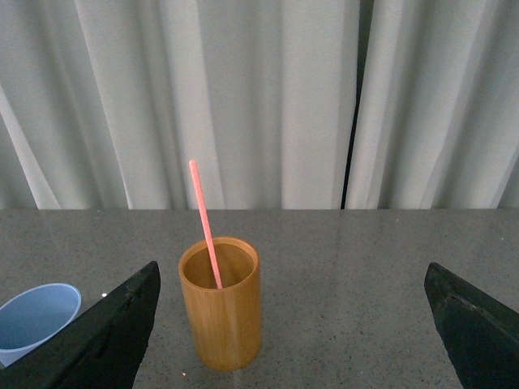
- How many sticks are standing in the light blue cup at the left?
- None; the stick is in the other cup.
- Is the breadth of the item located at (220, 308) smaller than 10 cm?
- Yes
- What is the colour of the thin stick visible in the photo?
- The thin stick is pink.
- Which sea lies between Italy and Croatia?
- The Adriatic Sea.
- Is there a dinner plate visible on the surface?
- No, there is no dinner plate visible on the surface.
